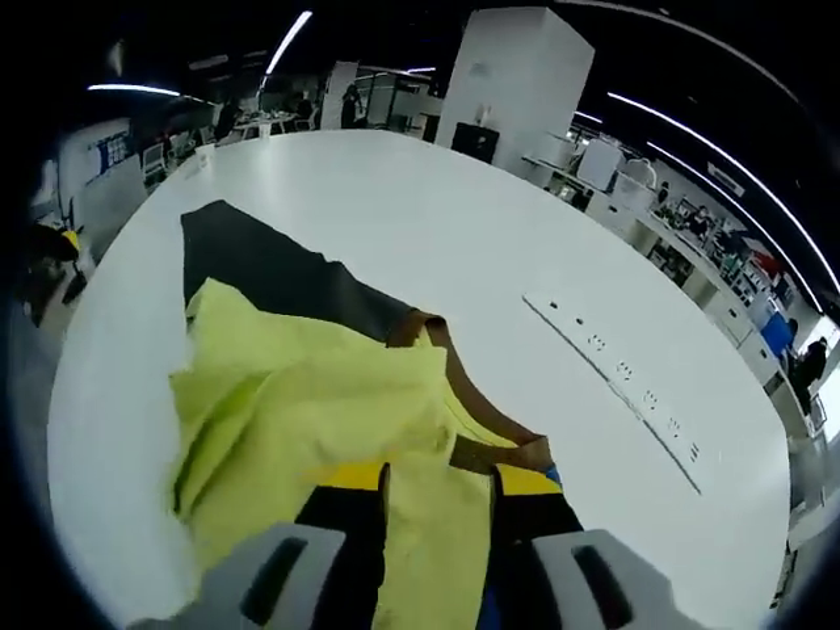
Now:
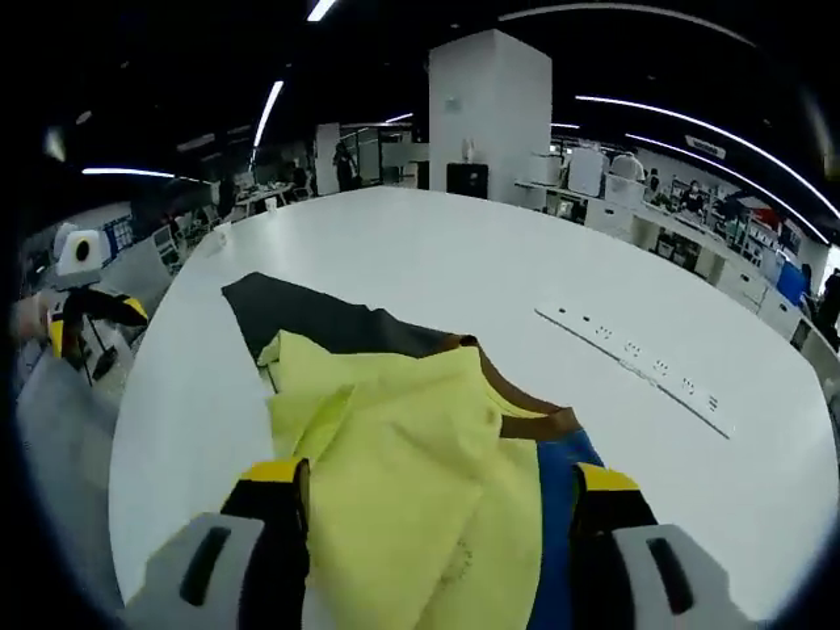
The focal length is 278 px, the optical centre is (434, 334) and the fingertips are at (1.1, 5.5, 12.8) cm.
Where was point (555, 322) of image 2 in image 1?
[544, 318]
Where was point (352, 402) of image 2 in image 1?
[264, 394]
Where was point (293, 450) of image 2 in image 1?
[191, 447]
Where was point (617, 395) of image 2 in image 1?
[599, 425]
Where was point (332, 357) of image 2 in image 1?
[260, 322]
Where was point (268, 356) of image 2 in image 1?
[196, 307]
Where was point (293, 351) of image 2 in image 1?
[215, 308]
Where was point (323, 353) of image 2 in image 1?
[250, 315]
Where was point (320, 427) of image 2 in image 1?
[223, 422]
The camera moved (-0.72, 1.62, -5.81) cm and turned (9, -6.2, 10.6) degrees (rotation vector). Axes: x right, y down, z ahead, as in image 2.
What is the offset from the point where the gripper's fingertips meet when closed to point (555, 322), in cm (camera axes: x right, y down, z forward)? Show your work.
Match in image 1: (544, 318)
Lens distortion: too large to triangulate
Depth ≈ 31.1 cm
Right of the camera ≈ 14.5 cm
Down from the camera ≈ -1.5 cm
Offset = (right, down, depth) - fingertips = (14.5, -1.5, 31.1) - (1.1, 5.5, 12.8) = (13.4, -7.0, 18.3) cm
Is that point where the fingertips would close? no
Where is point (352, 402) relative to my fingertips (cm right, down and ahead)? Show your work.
Match in image 1: (264, 394)
Lens distortion: too large to triangulate
Depth ≈ 17.4 cm
Right of the camera ≈ -5.4 cm
Down from the camera ≈ 4.5 cm
Offset = (right, down, depth) - fingertips = (-5.4, 4.5, 17.4) - (1.1, 5.5, 12.8) = (-6.5, -1.0, 4.6) cm
Is that point where the fingertips would close? no
